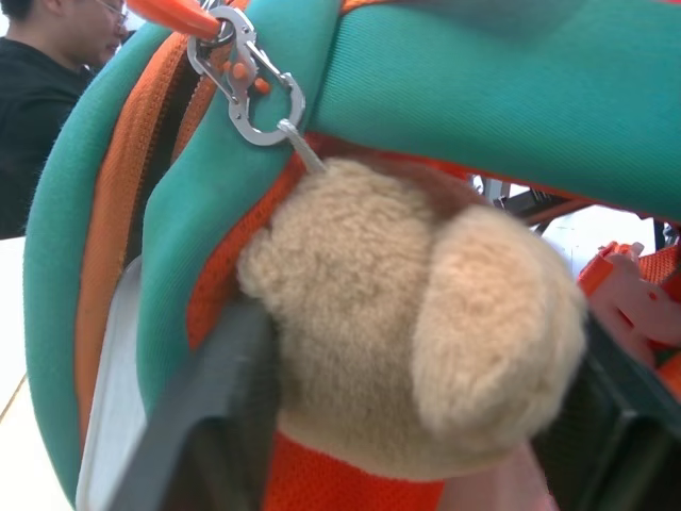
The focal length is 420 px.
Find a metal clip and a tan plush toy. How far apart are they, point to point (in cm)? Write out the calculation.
Metal clip: at (246, 83), depth ≈ 8.3 cm
Tan plush toy: at (416, 318), depth ≈ 7.0 cm
Difference across the image ≈ 5.5 cm
Depth difference = 8.3 − 7.0 = 1.3 cm
Total distance = √(difference across the image² + depth difference²) = √(5.5² + 1.3²) = 5.7 cm
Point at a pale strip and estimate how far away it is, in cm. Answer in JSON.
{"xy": [112, 394], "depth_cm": 9.9}
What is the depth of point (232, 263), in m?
0.084
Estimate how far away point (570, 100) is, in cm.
7.4
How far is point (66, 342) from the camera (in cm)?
10.8
